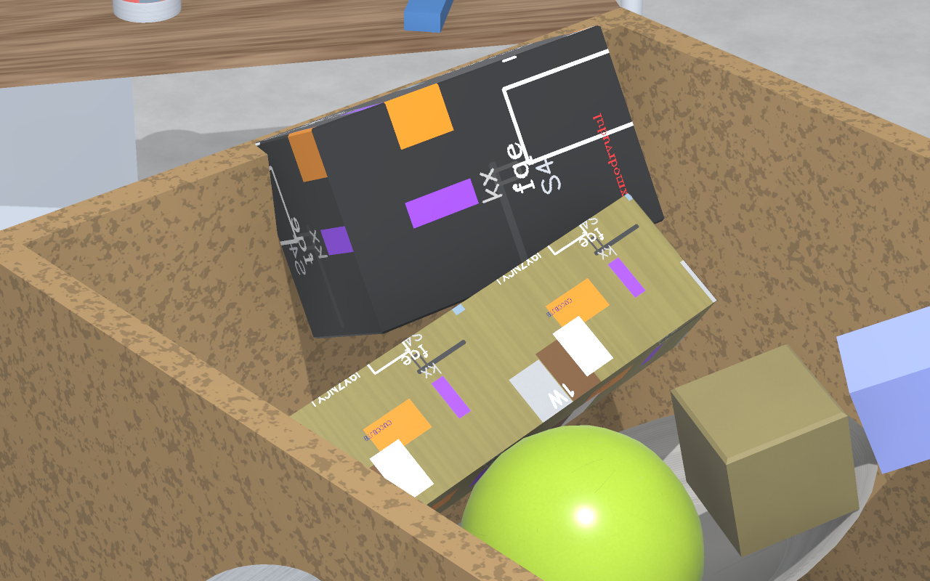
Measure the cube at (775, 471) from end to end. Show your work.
Real span ≈ 5.9 cm
Endpoints: (733, 365), (800, 532)
Apparent span = √((800 − 733)² + (532 − 365)²) = 180 px
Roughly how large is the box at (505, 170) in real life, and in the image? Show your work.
Real span ≈ 13.2 cm
Endpoints: (283, 250), (633, 124)
Apparent span = √((633 − 283)² + (250 − 124)²) = 372 px
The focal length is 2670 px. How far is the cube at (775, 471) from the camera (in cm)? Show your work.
Depth = focal length × real span ÷ apparent span = 2670 × 5.9 ÷ 180 = 87.5 cm
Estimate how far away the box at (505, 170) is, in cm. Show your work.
Depth = focal length × real span ÷ apparent span = 2670 × 13.2 ÷ 372 = 94.7 cm
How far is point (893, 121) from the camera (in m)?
2.90
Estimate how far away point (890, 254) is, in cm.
96.6
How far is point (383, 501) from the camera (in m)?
0.75
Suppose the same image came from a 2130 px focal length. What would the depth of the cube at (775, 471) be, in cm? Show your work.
Depth = focal length × real span ÷ apparent span = 2130 × 5.9 ÷ 180 = 69.8 cm
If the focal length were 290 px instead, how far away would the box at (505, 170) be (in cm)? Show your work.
Depth = focal length × real span ÷ apparent span = 290 × 13.2 ÷ 372 = 10.3 cm
